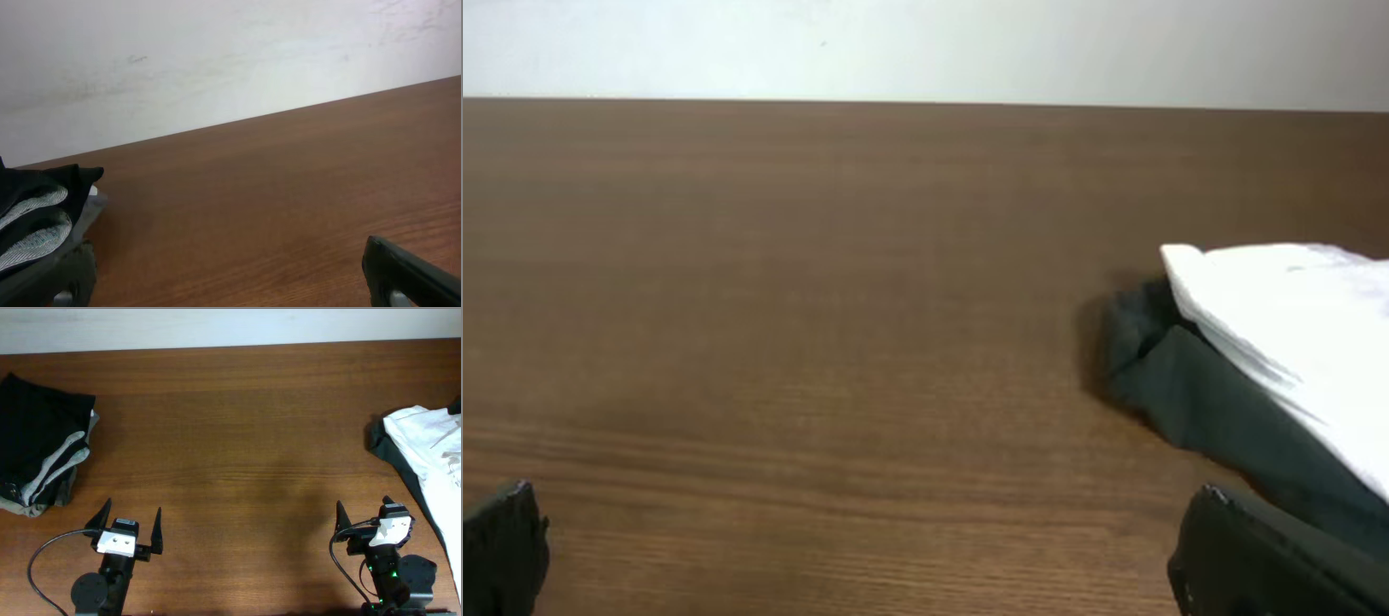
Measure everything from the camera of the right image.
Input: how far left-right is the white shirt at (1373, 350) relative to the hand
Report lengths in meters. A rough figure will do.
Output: 0.24 m right.
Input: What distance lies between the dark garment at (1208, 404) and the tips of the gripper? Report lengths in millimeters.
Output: 259 mm.
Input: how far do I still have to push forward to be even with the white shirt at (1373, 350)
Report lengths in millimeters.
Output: 206 mm.
